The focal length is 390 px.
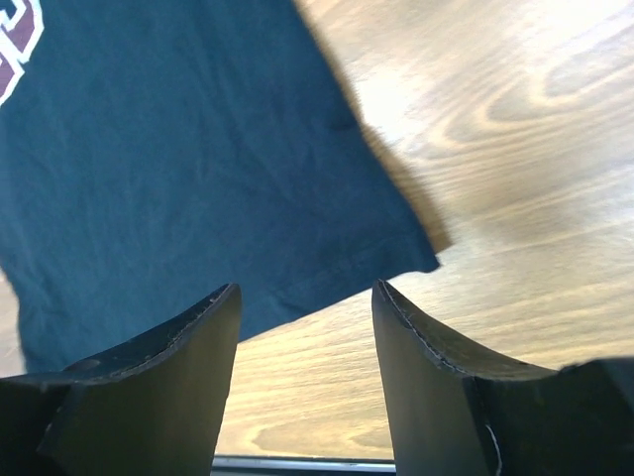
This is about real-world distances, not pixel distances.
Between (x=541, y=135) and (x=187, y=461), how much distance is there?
7.05 inches

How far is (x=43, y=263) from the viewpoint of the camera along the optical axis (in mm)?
412

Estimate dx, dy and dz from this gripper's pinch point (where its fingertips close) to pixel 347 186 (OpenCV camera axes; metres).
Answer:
(0.021, -0.049, 0.070)

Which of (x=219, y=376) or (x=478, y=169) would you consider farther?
(x=478, y=169)

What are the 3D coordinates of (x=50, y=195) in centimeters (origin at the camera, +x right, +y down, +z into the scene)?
(-25.4, -4.2, 36.6)

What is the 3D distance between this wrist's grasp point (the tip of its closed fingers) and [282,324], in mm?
137

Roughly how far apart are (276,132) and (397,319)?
15.8 cm

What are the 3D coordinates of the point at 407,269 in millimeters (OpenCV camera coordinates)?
(49, 16, 218)

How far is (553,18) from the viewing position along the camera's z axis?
0.509ft

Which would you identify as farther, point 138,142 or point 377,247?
point 138,142

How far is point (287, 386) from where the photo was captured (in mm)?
298

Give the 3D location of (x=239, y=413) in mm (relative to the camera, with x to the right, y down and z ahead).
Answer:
(-69, 149, 338)

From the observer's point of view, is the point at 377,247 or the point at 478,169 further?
the point at 377,247

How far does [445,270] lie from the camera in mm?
210

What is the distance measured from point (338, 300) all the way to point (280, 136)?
0.107 m

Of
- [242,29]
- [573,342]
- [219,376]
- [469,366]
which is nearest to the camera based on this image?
[469,366]

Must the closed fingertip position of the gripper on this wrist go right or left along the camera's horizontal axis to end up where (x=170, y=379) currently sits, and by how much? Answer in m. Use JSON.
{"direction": "left", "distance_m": 0.025}

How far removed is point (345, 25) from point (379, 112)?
0.150ft

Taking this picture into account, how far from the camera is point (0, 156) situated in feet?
1.258

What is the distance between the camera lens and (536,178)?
6.93 inches

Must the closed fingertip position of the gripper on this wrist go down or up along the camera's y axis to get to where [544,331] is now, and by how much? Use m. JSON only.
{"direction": "down", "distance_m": 0.027}

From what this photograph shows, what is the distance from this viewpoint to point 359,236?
225 mm

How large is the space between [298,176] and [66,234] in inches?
10.76

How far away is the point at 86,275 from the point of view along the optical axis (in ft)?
1.249

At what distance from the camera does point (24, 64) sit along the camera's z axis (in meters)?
0.319

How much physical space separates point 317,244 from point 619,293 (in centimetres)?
15.4

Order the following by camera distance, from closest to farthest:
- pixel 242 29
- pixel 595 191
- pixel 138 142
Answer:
pixel 595 191
pixel 242 29
pixel 138 142
